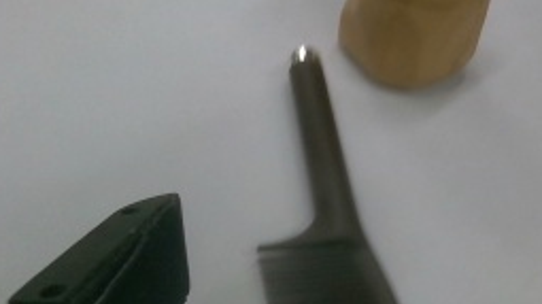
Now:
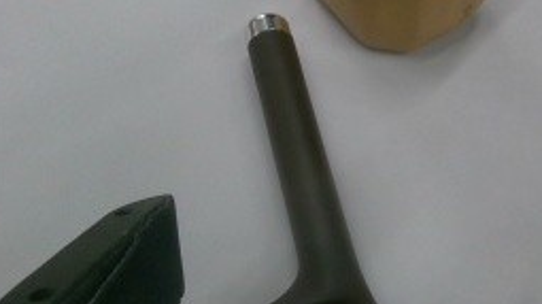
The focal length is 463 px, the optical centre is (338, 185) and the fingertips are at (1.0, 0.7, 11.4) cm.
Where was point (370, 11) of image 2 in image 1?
[382, 54]
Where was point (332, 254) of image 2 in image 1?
[342, 210]
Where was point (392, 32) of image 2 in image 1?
[397, 74]
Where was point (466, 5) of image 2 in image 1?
[454, 59]
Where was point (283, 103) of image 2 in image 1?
[313, 108]
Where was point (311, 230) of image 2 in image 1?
[327, 190]
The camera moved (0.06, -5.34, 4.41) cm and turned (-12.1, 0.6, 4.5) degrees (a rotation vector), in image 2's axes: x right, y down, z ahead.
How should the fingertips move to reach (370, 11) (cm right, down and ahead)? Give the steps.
Same point in image 1: (382, 54)
Lens distortion: small
With the camera's turn undone = (382, 54) rotated by (12.1, -0.6, -4.5) degrees = (365, -63)
Disparity in y = -63 - 11 = -74 px
Pixels from centre = -63 - 185 = -248 px
Depth = (focal length * move down - pixels from centre * move ahead) / disparity = (463 * (-5.34) - (-248) * 4.41) / (-74) = (-2472.42 - (-1093.68)) / (-74) = -1378.74 / (-74) = 18.6 cm
Right of the camera = (x - centre x) * depth / focal length = (370 - 338) * 18.6 / 463 = 1.3 cm
Down from the camera = (y - centre y) * depth / focal length = (11 - 185) * 18.6 / 463 = -7.0 cm
From the fingertips = (right, down, depth) - fingertips = (1.3, -7.0, 18.6) - (1.0, 0.7, 11.4) = (0.3, -7.7, 7.2) cm
Between the fingers? no
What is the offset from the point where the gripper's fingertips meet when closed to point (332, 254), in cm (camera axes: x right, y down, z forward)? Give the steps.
Same point in image 1: (342, 210)
Lens distortion: small
With the camera's turn undone = (342, 210) rotated by (12.1, -0.6, -4.5) degrees = (335, 111)
Disparity in y = 111 - 254 = -143 px
Pixels from centre = 111 - 185 = -74 px
Depth = (focal length * move down - pixels from centre * move ahead) / disparity = (463 * (-5.34) - (-74) * 4.41) / (-143) = (-2472.42 - (-326.34)) / (-143) = -2146.08 / (-143) = 15.0 cm
Right of the camera = (x - centre x) * depth / focal length = (332 - 338) * 15.0 / 463 = -0.2 cm
Down from the camera = (y - centre y) * depth / focal length = (254 - 185) * 15.0 / 463 = 2.2 cm
From the fingertips = (right, down, depth) - fingertips = (-0.2, 2.2, 15.0) - (1.0, 0.7, 11.4) = (-1.2, 1.5, 3.6) cm
Between the fingers? no
